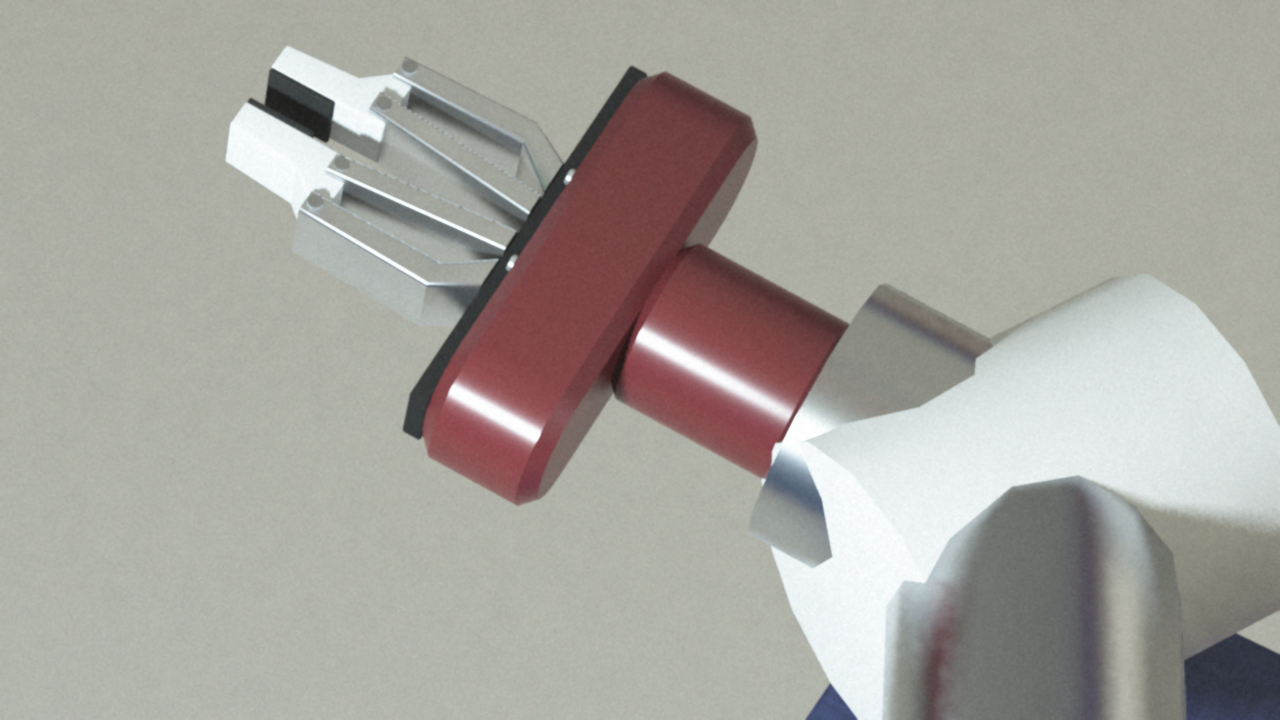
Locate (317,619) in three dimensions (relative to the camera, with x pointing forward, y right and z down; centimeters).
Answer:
(263.4, -15.6, 12.5)

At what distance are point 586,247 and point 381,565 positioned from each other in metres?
1.13

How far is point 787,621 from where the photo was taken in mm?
2640

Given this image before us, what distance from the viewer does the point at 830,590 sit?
1538mm

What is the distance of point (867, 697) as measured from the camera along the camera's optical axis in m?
1.55

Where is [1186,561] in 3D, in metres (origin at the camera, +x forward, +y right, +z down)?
(1.503, 0.151, 0.056)

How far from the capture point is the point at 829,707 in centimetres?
168.5

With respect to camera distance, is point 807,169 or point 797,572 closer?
point 797,572

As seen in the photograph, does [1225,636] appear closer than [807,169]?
Yes

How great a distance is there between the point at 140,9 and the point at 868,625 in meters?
1.40

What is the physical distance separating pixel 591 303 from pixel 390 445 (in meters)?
1.18

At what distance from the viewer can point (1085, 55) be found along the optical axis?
2.86 metres

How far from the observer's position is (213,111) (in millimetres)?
2823

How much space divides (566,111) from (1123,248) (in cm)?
29.8

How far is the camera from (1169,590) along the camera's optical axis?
4.863 ft

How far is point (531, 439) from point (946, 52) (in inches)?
54.07

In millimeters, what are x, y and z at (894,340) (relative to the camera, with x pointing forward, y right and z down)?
(1518, 71, -5)

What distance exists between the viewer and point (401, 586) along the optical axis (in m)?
2.65

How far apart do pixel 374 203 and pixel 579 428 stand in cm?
8.8

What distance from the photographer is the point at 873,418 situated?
150.8 cm
